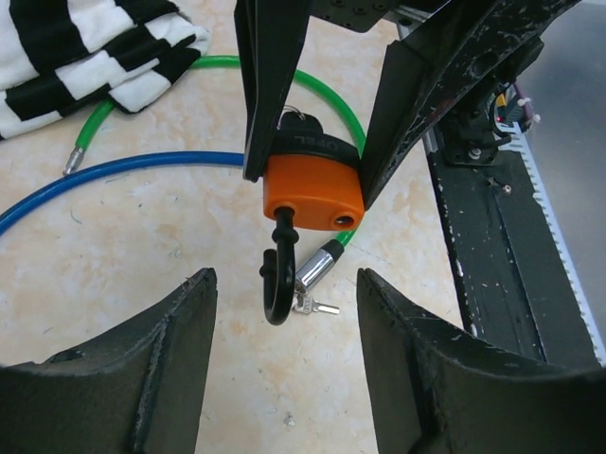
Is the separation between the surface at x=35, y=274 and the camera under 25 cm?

no

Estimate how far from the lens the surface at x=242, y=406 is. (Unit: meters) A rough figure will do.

0.32

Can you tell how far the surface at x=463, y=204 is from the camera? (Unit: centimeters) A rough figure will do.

45

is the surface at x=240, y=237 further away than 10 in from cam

yes

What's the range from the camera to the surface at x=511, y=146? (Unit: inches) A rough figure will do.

20

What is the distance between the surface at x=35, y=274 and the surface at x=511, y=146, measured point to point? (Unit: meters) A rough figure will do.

0.52

